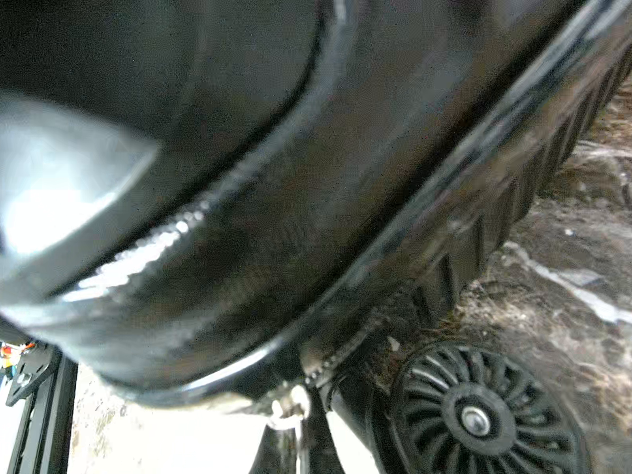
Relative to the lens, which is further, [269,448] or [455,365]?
[455,365]

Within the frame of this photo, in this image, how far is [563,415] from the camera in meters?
0.114

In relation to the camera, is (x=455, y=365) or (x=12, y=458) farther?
(x=12, y=458)

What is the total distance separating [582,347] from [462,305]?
0.045 m

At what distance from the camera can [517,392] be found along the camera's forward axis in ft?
0.401

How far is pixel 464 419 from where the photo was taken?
123 millimetres

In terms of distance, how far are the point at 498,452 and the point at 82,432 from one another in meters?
0.306

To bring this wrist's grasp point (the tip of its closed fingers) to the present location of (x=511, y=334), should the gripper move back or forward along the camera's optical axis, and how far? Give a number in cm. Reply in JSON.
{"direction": "forward", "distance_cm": 4.1}

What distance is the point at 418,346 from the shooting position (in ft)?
0.481

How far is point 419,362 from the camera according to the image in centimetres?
14.1

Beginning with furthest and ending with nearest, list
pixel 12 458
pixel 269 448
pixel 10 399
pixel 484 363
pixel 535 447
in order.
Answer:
pixel 10 399 > pixel 12 458 > pixel 484 363 > pixel 535 447 > pixel 269 448

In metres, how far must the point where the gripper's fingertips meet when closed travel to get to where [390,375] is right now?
0.070

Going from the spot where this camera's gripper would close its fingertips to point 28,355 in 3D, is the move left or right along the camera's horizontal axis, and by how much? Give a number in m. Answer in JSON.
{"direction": "left", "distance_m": 0.352}

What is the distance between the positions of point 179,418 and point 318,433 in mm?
168

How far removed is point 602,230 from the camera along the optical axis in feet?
0.480

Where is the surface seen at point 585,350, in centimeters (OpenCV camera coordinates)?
(11.3, 4.5, 12.3)

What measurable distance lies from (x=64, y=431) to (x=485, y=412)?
13.32 inches

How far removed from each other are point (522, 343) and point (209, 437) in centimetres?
18.3

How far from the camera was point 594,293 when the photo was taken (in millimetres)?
133

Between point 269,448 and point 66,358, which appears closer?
point 269,448

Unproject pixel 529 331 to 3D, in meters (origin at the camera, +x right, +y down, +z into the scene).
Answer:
(0.099, 0.042, 0.133)

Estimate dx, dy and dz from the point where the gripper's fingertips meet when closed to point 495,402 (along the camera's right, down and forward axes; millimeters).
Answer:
(86, 15, 29)

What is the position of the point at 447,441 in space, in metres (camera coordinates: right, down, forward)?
(0.057, 0.084, 0.121)

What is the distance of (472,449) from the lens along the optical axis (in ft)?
0.383

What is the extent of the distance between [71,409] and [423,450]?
0.321 metres

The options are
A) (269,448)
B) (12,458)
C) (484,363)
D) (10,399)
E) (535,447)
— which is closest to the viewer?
(269,448)

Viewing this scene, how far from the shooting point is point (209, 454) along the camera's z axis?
0.518 feet
